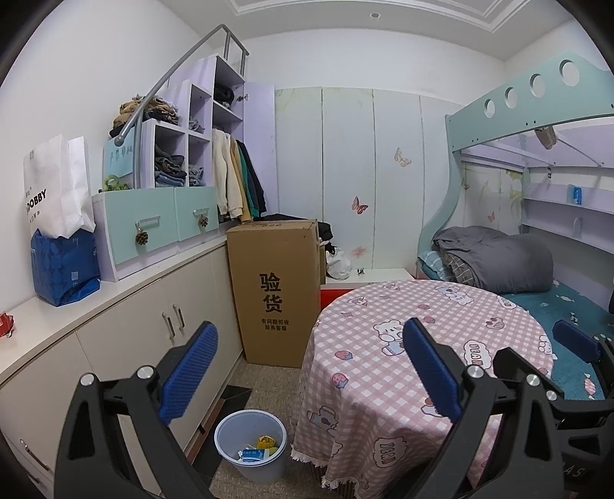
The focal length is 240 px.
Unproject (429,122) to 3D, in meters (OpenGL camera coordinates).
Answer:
(0.964, 1.078, -1.490)

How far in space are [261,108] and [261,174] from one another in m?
0.543

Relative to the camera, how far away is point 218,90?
1277 millimetres

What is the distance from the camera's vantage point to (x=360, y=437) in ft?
0.963

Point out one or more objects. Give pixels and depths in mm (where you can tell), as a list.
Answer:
- pale blue trash bin (251, 445): 704 mm
- blue bag (65, 265)
- tall cardboard box (278, 288): 1186 mm
- bunk bed (521, 102)

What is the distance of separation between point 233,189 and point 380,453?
1.334 metres

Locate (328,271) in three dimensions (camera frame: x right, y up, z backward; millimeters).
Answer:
(134, -101, -1643)

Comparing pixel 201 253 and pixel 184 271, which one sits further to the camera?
pixel 201 253

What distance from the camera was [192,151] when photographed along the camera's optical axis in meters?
1.157

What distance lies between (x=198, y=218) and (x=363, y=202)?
3.886ft

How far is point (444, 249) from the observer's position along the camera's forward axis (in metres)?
1.457

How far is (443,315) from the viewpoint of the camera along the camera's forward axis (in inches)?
19.20

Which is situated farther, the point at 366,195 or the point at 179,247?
the point at 366,195

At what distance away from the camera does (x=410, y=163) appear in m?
1.602

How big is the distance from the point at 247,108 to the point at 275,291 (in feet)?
4.603

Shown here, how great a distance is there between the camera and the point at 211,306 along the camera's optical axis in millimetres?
1028

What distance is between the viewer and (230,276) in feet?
4.041

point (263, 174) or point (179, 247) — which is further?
point (263, 174)
